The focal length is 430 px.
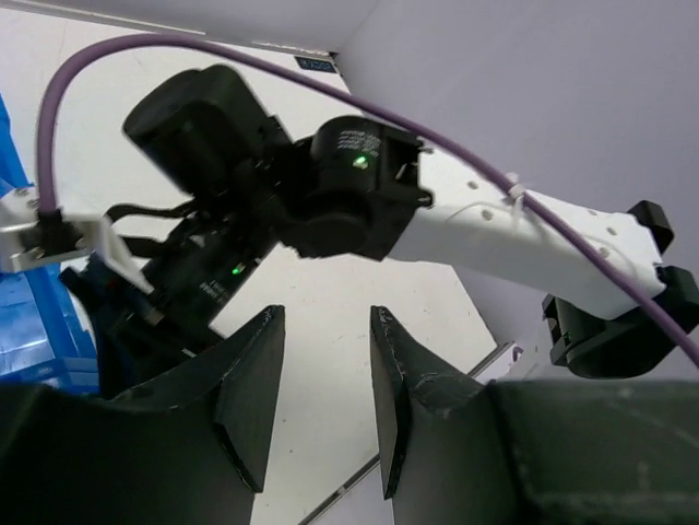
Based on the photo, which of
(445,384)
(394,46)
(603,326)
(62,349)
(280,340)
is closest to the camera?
(445,384)

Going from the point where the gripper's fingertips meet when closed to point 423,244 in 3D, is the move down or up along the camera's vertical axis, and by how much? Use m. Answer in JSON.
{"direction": "up", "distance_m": 0.031}

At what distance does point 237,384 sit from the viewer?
0.278ft

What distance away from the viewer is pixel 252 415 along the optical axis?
0.324 feet

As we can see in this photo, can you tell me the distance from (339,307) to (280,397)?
16.8cm

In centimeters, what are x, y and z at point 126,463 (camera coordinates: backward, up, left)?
(-4.9, -2.3, 2.5)

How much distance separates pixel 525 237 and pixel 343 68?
0.86 metres

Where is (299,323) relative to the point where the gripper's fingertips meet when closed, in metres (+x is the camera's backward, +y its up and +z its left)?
(-0.427, -0.059, 0.050)

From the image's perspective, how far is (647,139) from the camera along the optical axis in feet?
2.16

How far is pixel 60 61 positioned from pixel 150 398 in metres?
0.63

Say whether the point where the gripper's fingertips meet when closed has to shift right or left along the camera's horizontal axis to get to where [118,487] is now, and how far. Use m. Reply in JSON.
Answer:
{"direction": "left", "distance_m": 0.020}

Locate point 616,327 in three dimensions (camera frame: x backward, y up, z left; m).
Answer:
(-0.309, -0.044, -0.200)

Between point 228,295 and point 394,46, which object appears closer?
point 228,295

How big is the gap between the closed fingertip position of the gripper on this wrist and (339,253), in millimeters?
117

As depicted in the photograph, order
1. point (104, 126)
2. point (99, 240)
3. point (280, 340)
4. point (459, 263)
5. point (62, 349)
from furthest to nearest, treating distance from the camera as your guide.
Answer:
point (104, 126) > point (62, 349) > point (459, 263) > point (99, 240) > point (280, 340)

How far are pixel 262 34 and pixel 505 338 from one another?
775 millimetres

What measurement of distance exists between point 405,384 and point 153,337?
199mm

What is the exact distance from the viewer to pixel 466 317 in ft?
2.67

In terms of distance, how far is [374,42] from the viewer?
92.9 cm

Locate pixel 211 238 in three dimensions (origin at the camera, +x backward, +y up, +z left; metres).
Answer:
(-0.265, 0.017, 0.080)

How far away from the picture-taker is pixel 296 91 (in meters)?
0.81

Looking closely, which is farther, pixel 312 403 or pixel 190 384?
pixel 312 403

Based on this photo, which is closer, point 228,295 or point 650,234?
point 228,295

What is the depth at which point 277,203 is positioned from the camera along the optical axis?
0.25 metres

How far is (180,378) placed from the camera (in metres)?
0.08

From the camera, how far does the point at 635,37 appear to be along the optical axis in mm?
639

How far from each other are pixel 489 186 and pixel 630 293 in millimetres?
112
